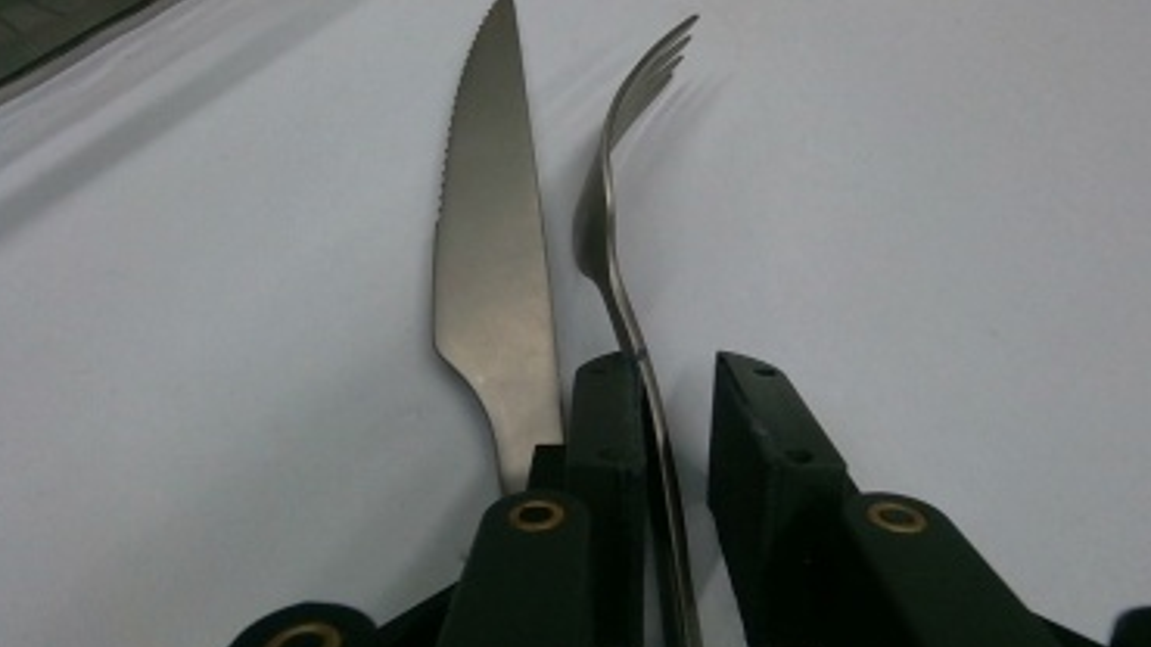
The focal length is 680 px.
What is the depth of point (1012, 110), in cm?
15.5
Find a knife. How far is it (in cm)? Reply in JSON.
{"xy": [493, 337], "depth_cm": 12.1}
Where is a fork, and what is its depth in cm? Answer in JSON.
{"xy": [645, 82], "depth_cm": 15.1}
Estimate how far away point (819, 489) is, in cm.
7.3
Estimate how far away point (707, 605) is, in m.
0.09
